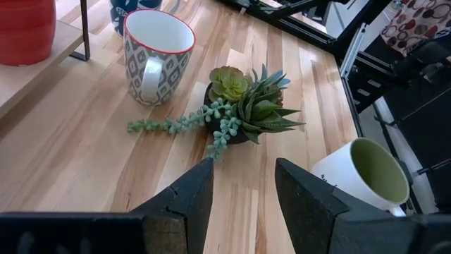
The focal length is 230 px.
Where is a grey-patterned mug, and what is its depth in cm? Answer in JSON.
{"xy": [158, 36], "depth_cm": 30.7}
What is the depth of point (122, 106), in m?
0.32
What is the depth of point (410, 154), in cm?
218.4
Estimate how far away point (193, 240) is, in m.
0.06
